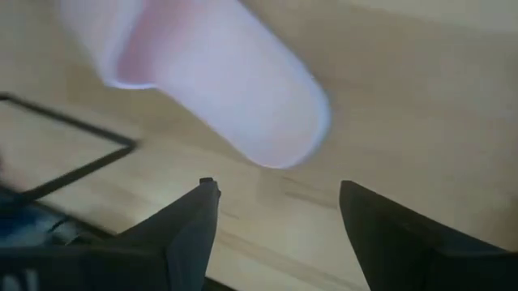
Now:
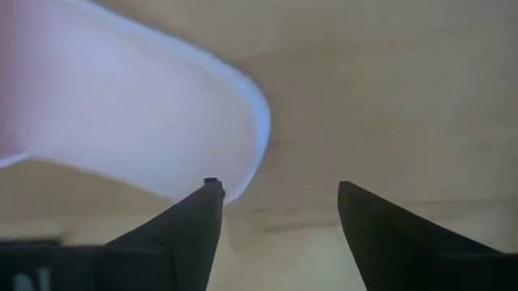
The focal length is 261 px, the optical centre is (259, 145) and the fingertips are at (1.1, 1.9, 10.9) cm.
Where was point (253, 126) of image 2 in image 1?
[313, 126]
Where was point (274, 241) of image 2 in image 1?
[289, 207]
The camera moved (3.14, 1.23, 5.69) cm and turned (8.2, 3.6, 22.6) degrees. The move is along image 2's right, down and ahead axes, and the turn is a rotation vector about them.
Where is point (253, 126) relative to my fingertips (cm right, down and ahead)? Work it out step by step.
Same point in image 1: (313, 126)
Lens distortion: small
Without the rotation = (313, 126) rotated by (-8.2, -3.6, -22.6) degrees = (292, 147)
Disparity in x = 292 - 253 = 39 px
Pixels from centre = 292 - 259 = 33 px
Depth = (focal length * move right - pixels from centre * move ahead) / disparity = (261 * 3.14 - 33 * 5.69) / 39 = (819.54 - 187.77) / 39 = 631.77 / 39 = 16.2 cm
Right of the camera = (x - centre x) * depth / focal length = (253 - 259) * 16.2 / 261 = -0.4 cm
Down from the camera = (y - centre y) * depth / focal length = (126 - 145) * 16.2 / 261 = -1.2 cm
From the fingertips = (right, down, depth) - fingertips = (-0.4, -1.2, 16.2) - (1.1, 1.9, 10.9) = (-1.5, -3.1, 5.3) cm
Would closing now pinch that exact spot? no
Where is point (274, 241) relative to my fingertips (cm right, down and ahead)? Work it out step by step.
Same point in image 1: (289, 207)
Lens distortion: small
Without the rotation = (289, 207) rotated by (-8.2, -3.6, -22.6) degrees = (303, 232)
Disparity in x = 303 - 274 = 29 px
Pixels from centre = 303 - 259 = 44 px
Depth = (focal length * move right - pixels from centre * move ahead) / disparity = (261 * 3.14 - 44 * 5.69) / 29 = (819.54 - 250.36) / 29 = 569.18 / 29 = 19.6 cm
Right of the camera ≈ 1.2 cm
Down from the camera ≈ 7.4 cm
From the fingertips = (right, down, depth) - fingertips = (1.2, 7.4, 19.6) - (1.1, 1.9, 10.9) = (0.1, 5.5, 8.7) cm
Would closing now pinch that exact spot? no
